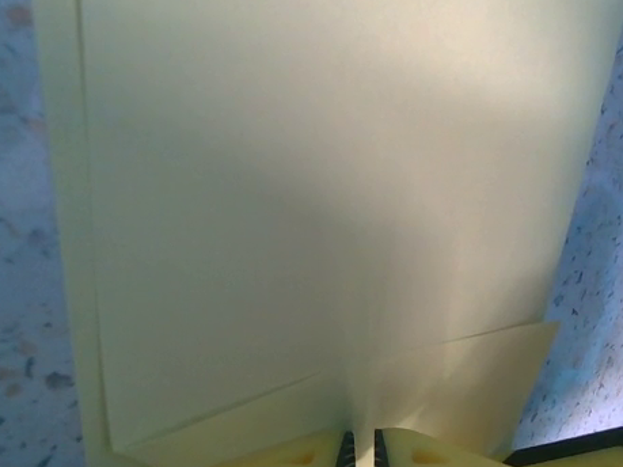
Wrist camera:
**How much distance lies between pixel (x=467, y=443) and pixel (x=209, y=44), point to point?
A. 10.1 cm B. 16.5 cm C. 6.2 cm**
A.

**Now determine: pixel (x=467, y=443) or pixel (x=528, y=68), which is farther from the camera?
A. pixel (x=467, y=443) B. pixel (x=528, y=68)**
A.

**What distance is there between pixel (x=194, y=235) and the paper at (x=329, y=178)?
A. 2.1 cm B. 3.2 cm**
A.

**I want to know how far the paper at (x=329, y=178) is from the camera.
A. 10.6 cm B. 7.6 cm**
B.

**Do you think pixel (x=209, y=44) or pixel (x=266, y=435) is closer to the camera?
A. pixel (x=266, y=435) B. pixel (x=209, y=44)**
B.

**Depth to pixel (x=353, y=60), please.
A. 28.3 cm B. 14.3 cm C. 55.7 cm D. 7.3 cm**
D.

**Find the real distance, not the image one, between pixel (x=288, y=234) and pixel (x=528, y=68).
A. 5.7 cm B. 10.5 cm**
A.

